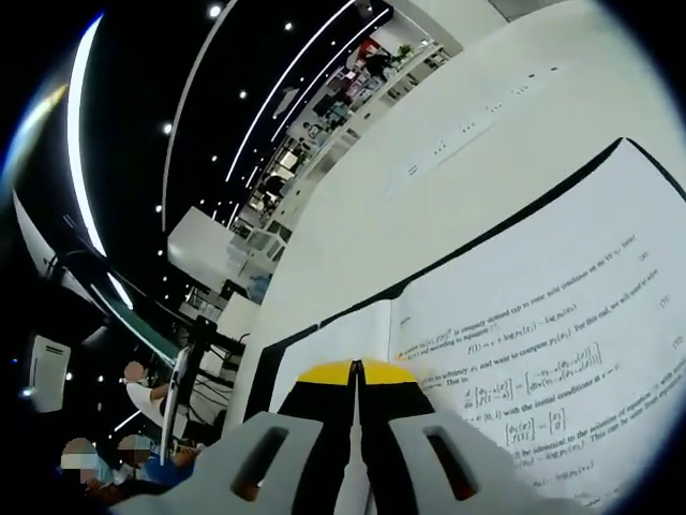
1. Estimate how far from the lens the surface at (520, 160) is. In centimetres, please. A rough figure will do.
Somewhere near 11 cm.
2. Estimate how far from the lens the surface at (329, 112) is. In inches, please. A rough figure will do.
Estimated at 184 in.
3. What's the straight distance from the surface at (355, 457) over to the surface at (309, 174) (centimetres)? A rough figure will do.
Roughly 265 cm in a straight line.
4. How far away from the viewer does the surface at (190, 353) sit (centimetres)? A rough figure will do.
Close to 34 cm.
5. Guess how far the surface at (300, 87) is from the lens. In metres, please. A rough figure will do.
Roughly 4.87 m from the viewpoint.
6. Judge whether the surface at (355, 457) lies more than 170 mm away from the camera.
No.
